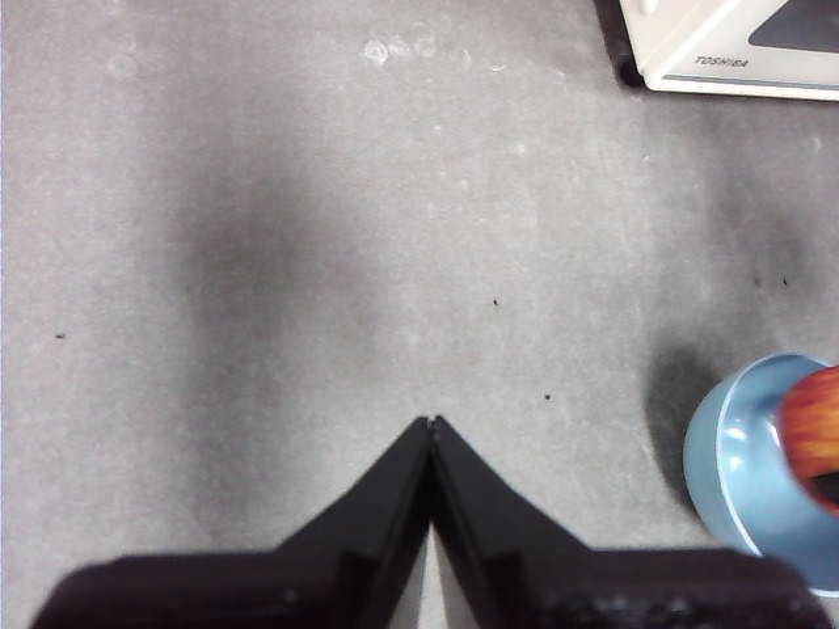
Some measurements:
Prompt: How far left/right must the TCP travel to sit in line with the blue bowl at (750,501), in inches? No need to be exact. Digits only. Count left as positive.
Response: -7

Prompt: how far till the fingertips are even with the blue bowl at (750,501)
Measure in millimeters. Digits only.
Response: 170

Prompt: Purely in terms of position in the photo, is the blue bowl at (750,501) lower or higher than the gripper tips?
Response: lower

